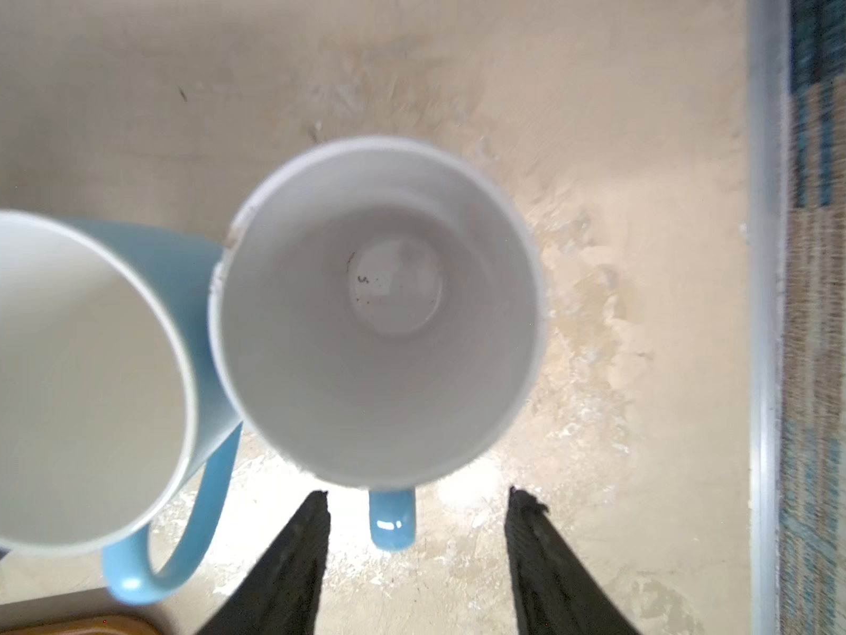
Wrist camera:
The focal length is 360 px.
The estimated width of the mug at column 377, row 302 is three inches.
Looking through the camera, the mug at column 377, row 302 is about seven inches away.
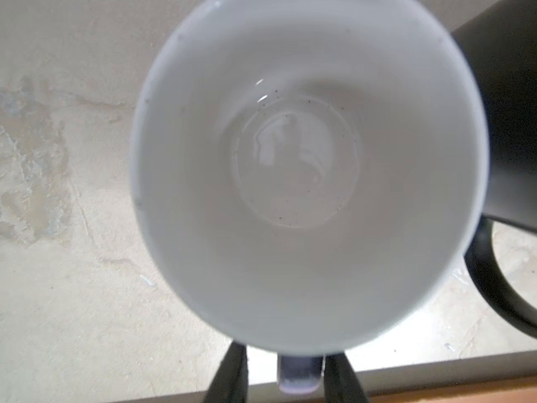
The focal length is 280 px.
Looking through the camera, the mug at column 309, row 162 is about six inches away.
